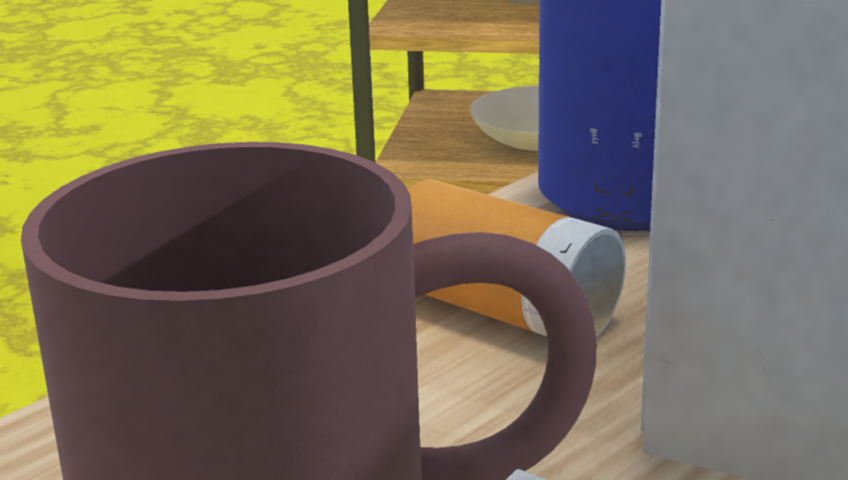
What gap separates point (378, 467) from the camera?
0.790 feet

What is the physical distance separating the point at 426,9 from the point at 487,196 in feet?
3.462

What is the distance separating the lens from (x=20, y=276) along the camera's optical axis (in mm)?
1918

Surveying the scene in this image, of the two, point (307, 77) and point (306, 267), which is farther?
point (307, 77)

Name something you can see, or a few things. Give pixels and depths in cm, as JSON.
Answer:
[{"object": "mug", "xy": [276, 344], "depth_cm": 21.7}]

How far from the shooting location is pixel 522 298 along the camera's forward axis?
349 millimetres

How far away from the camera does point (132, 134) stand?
2447mm

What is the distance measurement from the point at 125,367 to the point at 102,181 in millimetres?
56

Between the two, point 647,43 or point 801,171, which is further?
point 647,43

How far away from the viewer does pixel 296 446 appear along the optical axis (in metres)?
0.226

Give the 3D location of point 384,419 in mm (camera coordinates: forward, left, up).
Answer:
(239, 7, -33)

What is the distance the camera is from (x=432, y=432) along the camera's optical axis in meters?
0.322

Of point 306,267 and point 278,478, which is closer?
point 278,478

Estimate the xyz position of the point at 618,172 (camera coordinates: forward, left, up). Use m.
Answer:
(0.410, -0.061, 0.021)

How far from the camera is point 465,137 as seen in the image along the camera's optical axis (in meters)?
1.480

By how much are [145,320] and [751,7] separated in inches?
5.20

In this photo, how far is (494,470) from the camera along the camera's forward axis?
26.9 cm

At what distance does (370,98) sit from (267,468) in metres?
1.129
